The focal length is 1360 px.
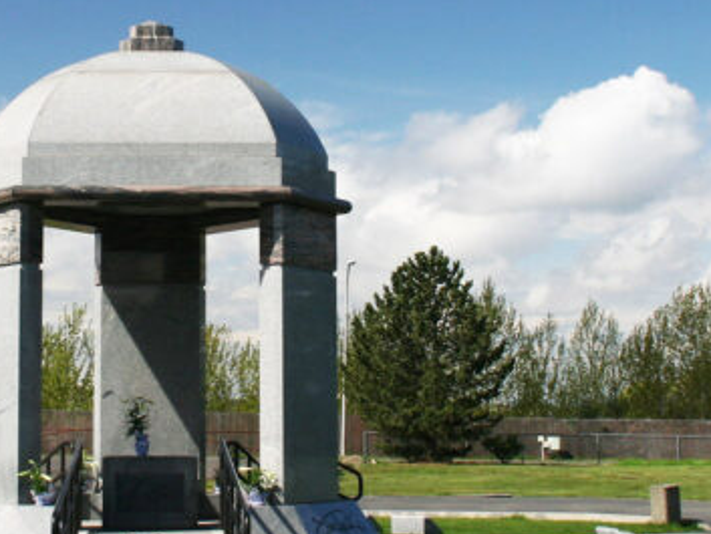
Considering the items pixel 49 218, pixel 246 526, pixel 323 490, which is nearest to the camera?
pixel 246 526

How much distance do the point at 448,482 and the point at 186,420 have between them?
19240 millimetres

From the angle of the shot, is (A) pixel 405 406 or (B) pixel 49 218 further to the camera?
(A) pixel 405 406

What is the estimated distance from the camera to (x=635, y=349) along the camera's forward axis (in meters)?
75.3

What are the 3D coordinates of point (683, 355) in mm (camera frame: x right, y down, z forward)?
(16893, 4624, 74395)

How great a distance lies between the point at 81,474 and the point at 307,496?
9.96ft

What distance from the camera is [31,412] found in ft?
51.0

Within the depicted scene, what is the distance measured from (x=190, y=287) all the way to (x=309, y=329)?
3.59 m

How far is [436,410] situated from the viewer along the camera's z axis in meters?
46.6

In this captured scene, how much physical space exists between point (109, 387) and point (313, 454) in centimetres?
428

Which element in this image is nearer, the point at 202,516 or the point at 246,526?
the point at 246,526

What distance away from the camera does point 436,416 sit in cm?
4647

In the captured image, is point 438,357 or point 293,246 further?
point 438,357

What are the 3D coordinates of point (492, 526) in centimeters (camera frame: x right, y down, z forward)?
(210, 409, 2202)

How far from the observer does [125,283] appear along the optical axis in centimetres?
1910

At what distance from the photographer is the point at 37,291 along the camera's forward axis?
52.1 feet

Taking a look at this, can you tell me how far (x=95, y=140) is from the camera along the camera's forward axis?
1600 centimetres

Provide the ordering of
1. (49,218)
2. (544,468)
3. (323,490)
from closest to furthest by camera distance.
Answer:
(323,490) → (49,218) → (544,468)

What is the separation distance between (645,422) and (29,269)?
42.6 metres

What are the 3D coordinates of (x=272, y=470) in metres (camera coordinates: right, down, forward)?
(-0.97, 2.35, 15.79)

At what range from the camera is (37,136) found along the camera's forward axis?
15.9 metres

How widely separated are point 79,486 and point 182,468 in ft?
6.56

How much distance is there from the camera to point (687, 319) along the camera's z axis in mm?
75714
